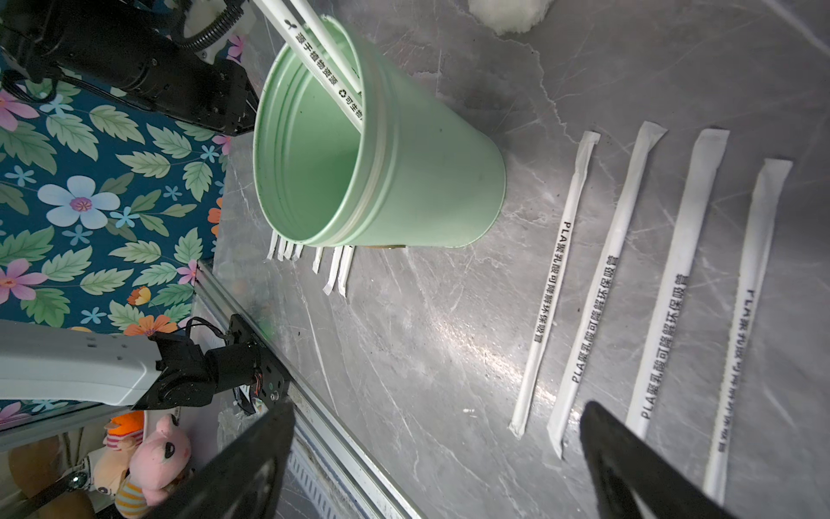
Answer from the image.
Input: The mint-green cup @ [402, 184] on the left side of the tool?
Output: yes
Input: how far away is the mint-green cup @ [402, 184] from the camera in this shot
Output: 14.9 centimetres
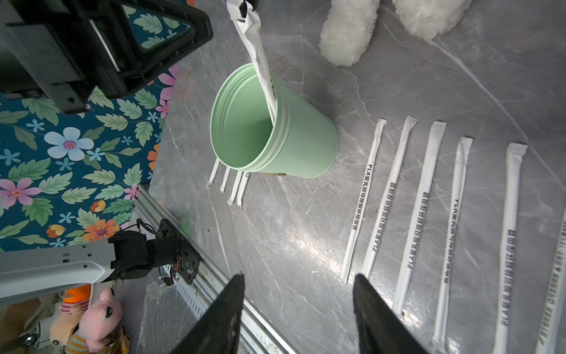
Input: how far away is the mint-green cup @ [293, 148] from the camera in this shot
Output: 22.0 centimetres
